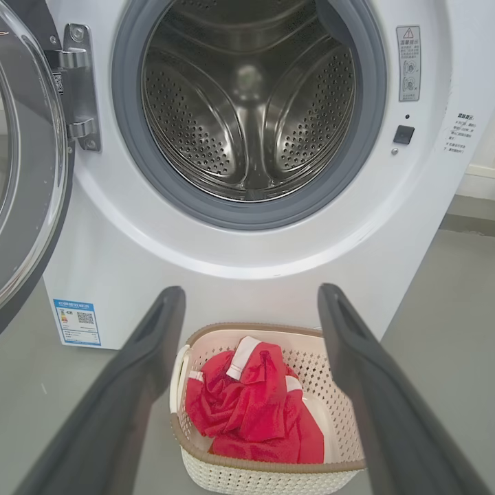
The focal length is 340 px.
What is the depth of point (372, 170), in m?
0.469
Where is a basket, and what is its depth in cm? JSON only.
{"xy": [224, 475], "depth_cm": 38.9}
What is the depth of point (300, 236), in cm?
52.7
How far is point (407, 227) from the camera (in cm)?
49.5
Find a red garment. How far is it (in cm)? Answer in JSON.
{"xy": [245, 408], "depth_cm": 45.9}
